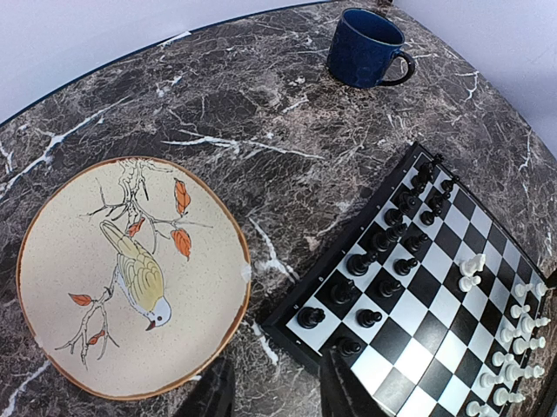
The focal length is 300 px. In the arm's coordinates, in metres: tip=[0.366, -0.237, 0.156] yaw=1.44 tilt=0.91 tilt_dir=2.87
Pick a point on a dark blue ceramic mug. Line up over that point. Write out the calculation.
Dark blue ceramic mug: pixel (368, 41)
Where the gripper would land: (245, 358)
Gap right in the image: about 0.127 m
Gap up in the image: about 0.320 m
Image right, in the arm's axes = (cos(yaw), sin(yaw)) = (cos(1.44), sin(1.44)) = (0.130, 0.991)
Image up, in the arm's axes = (-sin(yaw), cos(yaw)) = (-0.991, 0.130)
Move = gap right * image right + gap up * image up = 0.127 * (0.130, 0.991) + 0.320 * (-0.991, 0.130) = (-0.301, 0.167) m
Goal = tip + move = (0.366, -0.237) + (-0.301, 0.167) = (0.065, -0.070) m
Length of the move = sqrt((-0.301)^2 + 0.167^2) = 0.344 m
Lined up before moving (within 0.02 m)? 0.344 >= 0.02, so no
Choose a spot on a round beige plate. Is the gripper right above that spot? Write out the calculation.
Round beige plate: pixel (134, 271)
Where the gripper would land: (245, 358)
Gap right in the image: about -0.093 m
Gap up in the image: about 0.064 m
Image right, in the arm's axes = (cos(yaw), sin(yaw)) = (cos(1.44), sin(1.44)) = (0.130, 0.991)
Image up, in the arm's axes = (-sin(yaw), cos(yaw)) = (-0.991, 0.130)
Move = gap right * image right + gap up * image up = -0.093 * (0.130, 0.991) + 0.064 * (-0.991, 0.130) = (-0.076, -0.084) m
Goal = tip + move = (0.366, -0.237) + (-0.076, -0.084) = (0.290, -0.321) m
Length of the move = sqrt((-0.076)^2 + (-0.084)^2) = 0.113 m
Lined up (within 0.02 m)? 0.113 >= 0.02, so no
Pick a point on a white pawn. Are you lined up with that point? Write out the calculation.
White pawn: pixel (473, 265)
Where the gripper would land: (245, 358)
Gap right in the image: about 0.220 m
Gap up in the image: about 0.067 m
Image right, in the arm's axes = (cos(yaw), sin(yaw)) = (cos(1.44), sin(1.44)) = (0.130, 0.991)
Image up, in the arm's axes = (-sin(yaw), cos(yaw)) = (-0.991, 0.130)
Move = gap right * image right + gap up * image up = 0.220 * (0.130, 0.991) + 0.067 * (-0.991, 0.130) = (-0.038, 0.227) m
Goal = tip + move = (0.366, -0.237) + (-0.038, 0.227) = (0.328, -0.010) m
Length of the move = sqrt((-0.038)^2 + 0.227^2) = 0.230 m
Lined up (within 0.02 m)? 0.230 >= 0.02, so no
